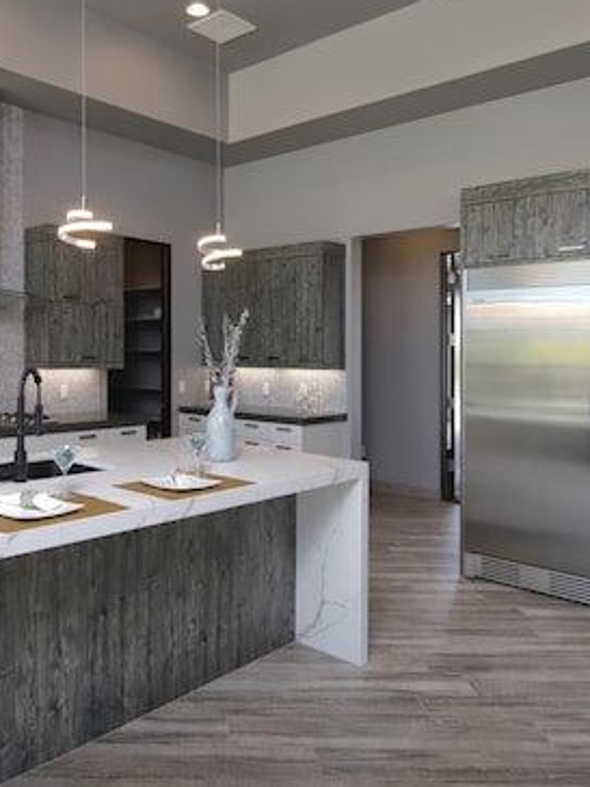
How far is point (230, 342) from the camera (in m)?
3.25
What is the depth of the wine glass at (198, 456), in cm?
312.1
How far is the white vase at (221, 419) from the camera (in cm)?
327.0
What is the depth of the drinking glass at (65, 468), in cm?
270.3
